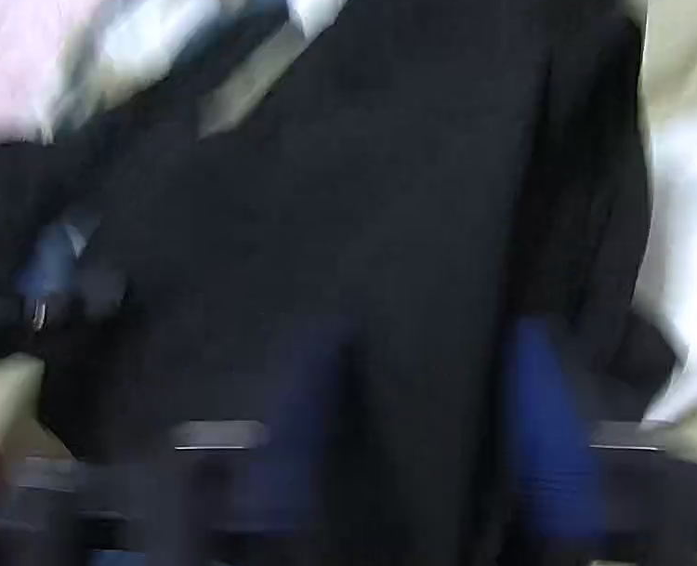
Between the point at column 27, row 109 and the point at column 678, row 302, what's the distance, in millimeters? Around 797 millimeters
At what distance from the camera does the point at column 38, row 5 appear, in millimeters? Around 745 millimeters
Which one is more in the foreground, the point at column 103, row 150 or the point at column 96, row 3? The point at column 103, row 150
